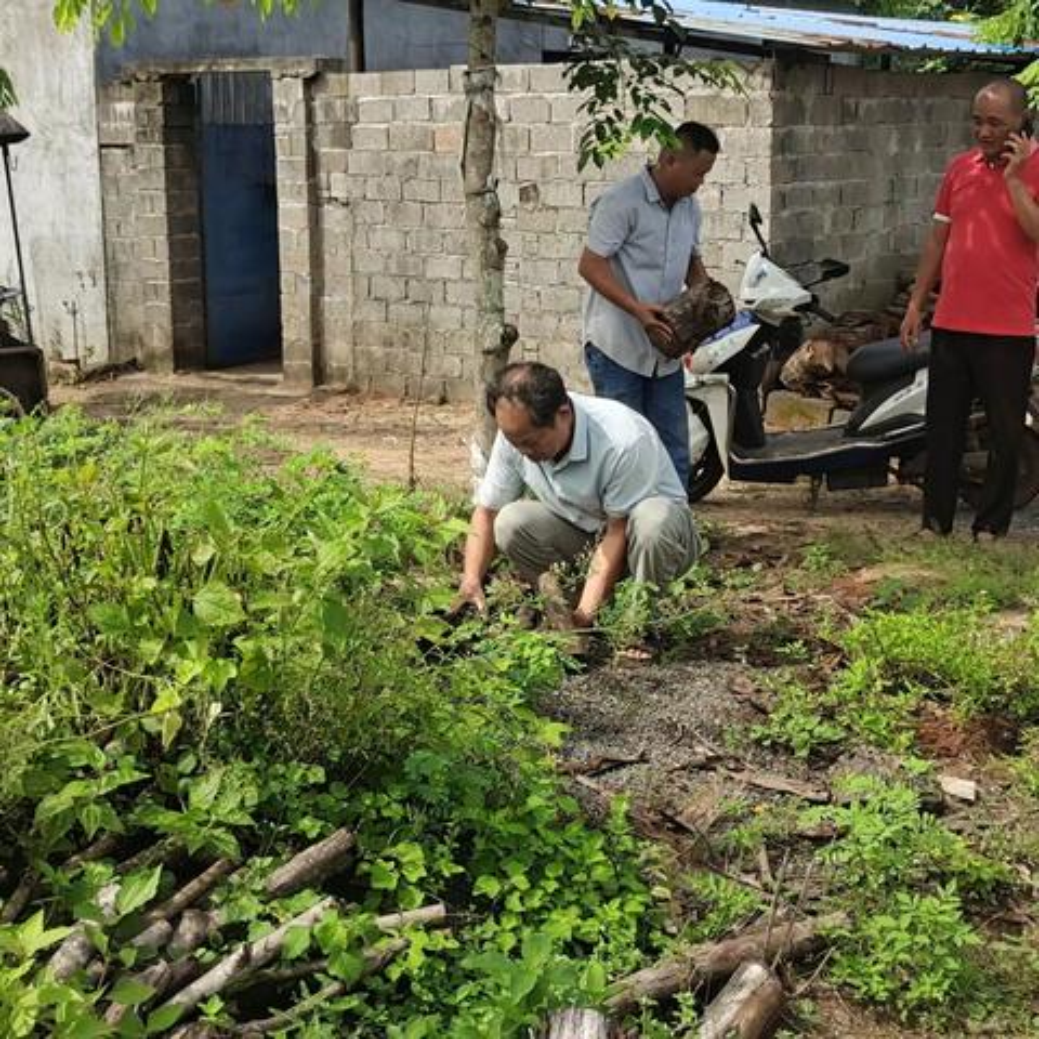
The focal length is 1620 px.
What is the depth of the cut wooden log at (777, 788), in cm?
424.2
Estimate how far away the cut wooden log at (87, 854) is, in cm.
323.4
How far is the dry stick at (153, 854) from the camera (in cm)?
322.7
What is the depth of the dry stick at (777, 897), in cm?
354.6
